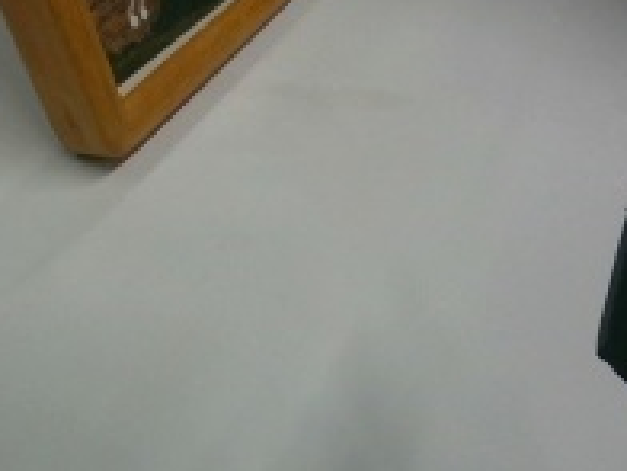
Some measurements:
### How far is pixel (x=446, y=315) from me, looking through this camera in centimeters? Reply in plain English.
That's 19.5 cm.

### How far is pixel (x=535, y=216) from me, looking through this camera in centimeters? Reply in plain English.
That's 23.0 cm.

### How far is pixel (x=219, y=459) from me, looking through this camera in centimeters? Reply in plain English.
That's 15.3 cm.

### How far is pixel (x=382, y=251) from me, looking through this camera in centimeters? Reply in plain English.
That's 20.6 cm.

### How far is pixel (x=427, y=440) from me, looking through this camera in centimeters? Reply in plain English.
That's 16.9 cm.

